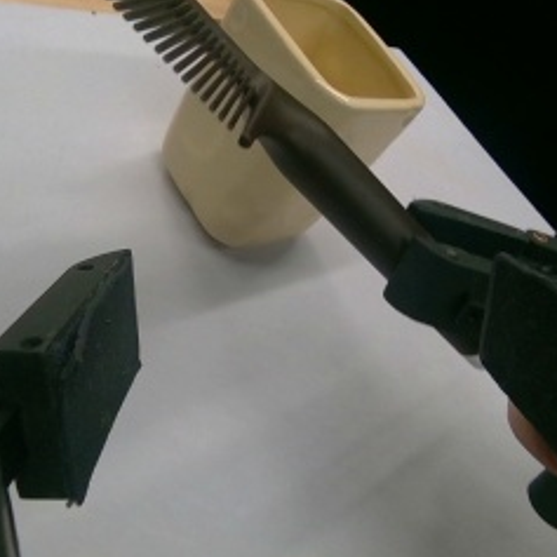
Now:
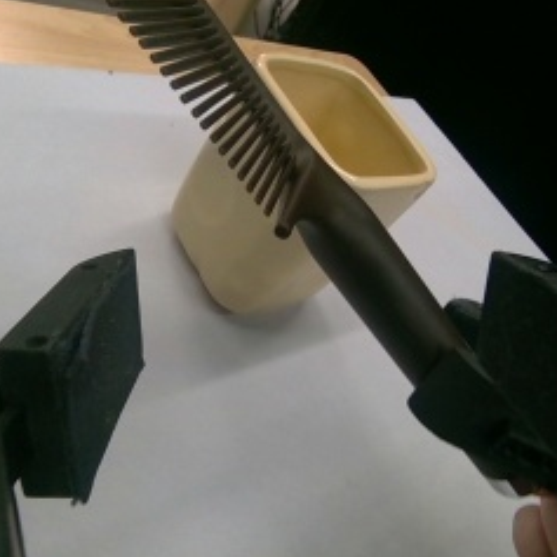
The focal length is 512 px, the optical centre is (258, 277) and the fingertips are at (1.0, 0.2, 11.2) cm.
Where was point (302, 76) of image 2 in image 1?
[292, 4]
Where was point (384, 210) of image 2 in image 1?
[371, 132]
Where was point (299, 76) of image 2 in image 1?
[290, 4]
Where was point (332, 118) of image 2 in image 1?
[321, 48]
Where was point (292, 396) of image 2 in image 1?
[287, 326]
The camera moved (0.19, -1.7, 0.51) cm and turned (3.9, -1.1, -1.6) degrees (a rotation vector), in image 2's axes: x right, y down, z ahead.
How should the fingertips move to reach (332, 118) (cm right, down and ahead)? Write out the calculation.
Same point in image 1: (321, 48)
Lens distortion: small
With the camera's turn undone = (321, 48) rotated by (-3.9, 1.1, 1.6) degrees = (335, 90)
Shift in y = 90 - 118 = -28 px
Pixels from centre = 90 - 277 = -187 px
Depth = (focal length × move down - pixels from centre × move ahead) / shift = (512 × (-1.7) - (-187) × 0.51) / (-28) = (-870.4 - (-95.37)) / (-28) = -775.03 / (-28) = 27.7 cm
Right of the camera = (x - centre x) × depth / focal length = (332 - 258) × 27.7 / 512 = 4.0 cm
Down from the camera = (y - centre y) × depth / focal length = (118 - 277) × 27.7 / 512 = -8.6 cm
Offset = (right, down, depth) - fingertips = (4.0, -8.6, 27.7) - (1.0, 0.2, 11.2) = (3.0, -8.8, 16.5) cm
Would closing now pinch that exact spot? no
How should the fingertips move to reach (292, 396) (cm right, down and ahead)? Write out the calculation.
Same point in image 1: (287, 326)
Lens distortion: small
With the camera's turn undone = (287, 326) rotated by (-3.9, 1.1, 1.6) degrees = (295, 362)
Shift in y = 362 - 396 = -34 px
Pixels from centre = 362 - 277 = 85 px
Depth = (focal length × move down - pixels from centre × move ahead) / shift = (512 × (-1.7) - 85 × 0.51) / (-34) = (-870.4 - 43.35) / (-34) = -913.75 / (-34) = 26.9 cm
Right of the camera = (x - centre x) × depth / focal length = (292 - 258) × 26.9 / 512 = 1.8 cm
Down from the camera = (y - centre y) × depth / focal length = (396 - 277) × 26.9 / 512 = 6.3 cm
Offset = (right, down, depth) - fingertips = (1.8, 6.3, 26.9) - (1.0, 0.2, 11.2) = (0.8, 6.1, 15.7) cm
Would closing now pinch that exact spot? no
